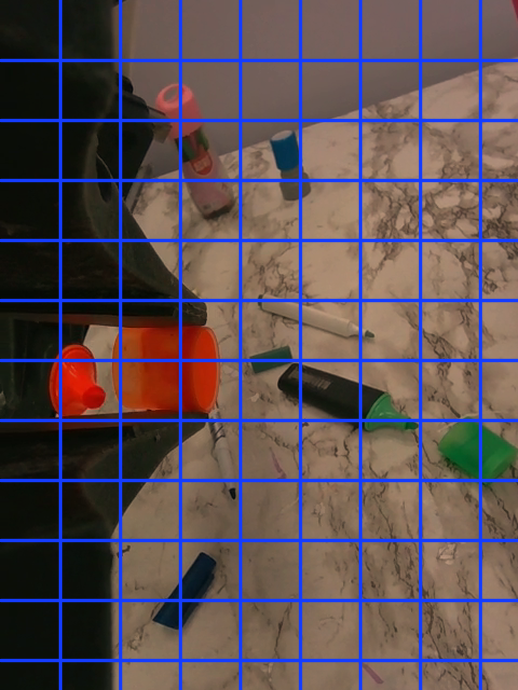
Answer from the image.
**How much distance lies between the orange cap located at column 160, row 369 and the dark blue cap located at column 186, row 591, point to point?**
roughly 153mm

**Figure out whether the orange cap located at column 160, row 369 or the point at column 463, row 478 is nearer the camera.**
The orange cap located at column 160, row 369, by the look of it.

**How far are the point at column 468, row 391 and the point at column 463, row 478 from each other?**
They're about 60mm apart.

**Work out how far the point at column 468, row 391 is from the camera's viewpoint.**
It's 281mm away.

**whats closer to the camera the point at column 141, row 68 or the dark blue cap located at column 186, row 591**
The closer one is the dark blue cap located at column 186, row 591.

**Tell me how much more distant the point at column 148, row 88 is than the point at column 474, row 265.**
The point at column 148, row 88 sits 335mm further back.

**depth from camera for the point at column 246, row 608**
Close to 227mm.

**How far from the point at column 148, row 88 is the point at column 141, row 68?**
Looks like 26mm.

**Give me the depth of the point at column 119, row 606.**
It's about 247mm away.

